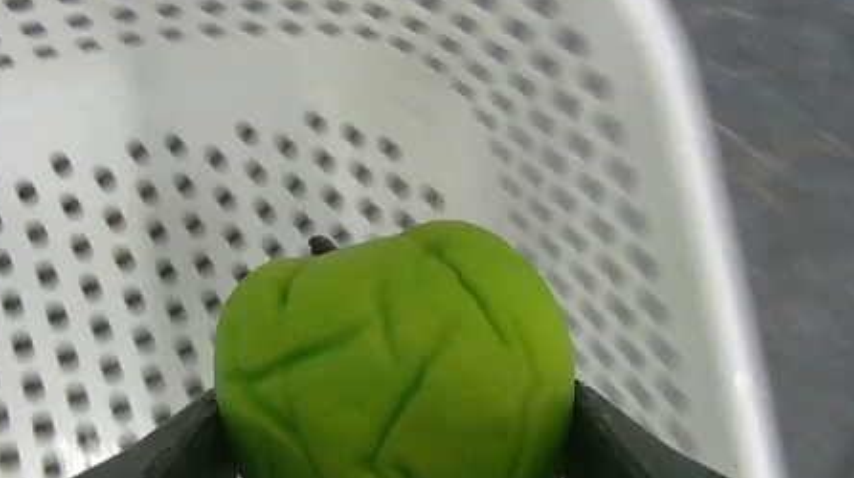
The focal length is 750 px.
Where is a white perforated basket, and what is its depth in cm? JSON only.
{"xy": [20, 234], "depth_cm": 20.9}
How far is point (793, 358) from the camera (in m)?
0.28
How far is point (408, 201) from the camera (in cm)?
23.8
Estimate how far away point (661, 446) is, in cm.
11.1
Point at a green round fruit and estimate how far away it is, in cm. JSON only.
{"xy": [395, 402], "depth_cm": 11.6}
